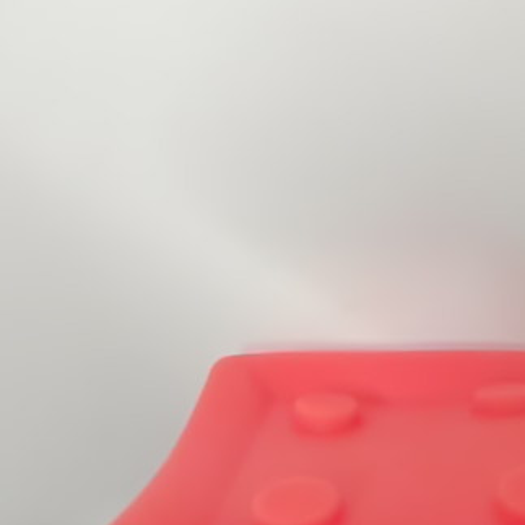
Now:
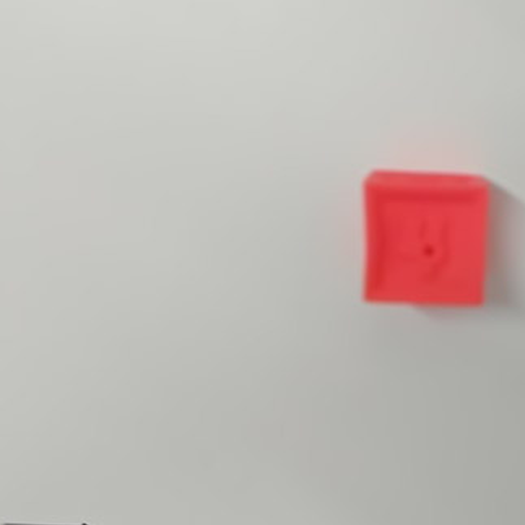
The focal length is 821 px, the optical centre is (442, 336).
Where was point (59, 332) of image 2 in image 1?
out of view
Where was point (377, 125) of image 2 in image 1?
[249, 182]
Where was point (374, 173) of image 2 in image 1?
[228, 371]
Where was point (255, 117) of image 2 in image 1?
out of view
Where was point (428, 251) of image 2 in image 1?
out of view
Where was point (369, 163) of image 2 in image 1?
[226, 315]
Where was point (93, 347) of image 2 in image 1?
out of view
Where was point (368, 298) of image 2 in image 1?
out of view
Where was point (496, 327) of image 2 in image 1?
out of view
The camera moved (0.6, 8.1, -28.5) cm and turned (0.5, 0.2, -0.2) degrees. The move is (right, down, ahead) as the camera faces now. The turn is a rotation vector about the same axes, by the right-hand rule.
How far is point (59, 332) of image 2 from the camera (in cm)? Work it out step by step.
Match in image 1: out of view, so can't triangulate
Depth ≈ 41.4 cm
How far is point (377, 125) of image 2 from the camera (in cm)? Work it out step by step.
Match in image 1: (249, 182)
Lens distortion: small
Corrected for the turn = (249, 182) rotated by (-0.5, -0.2, 0.2) degrees = (247, 189)
Disparity in x = 247 - 377 = -130 px
Pixels from centre = 247 - 442 = -195 px
Depth = (focal length · move right - pixels from centre · move ahead) / disparity = (821 · 0.6 - (-195) · (-28.5)) / (-130) = (492.6 - 5557.5) / (-130) = -5064.9 / (-130) = 39.0 cm
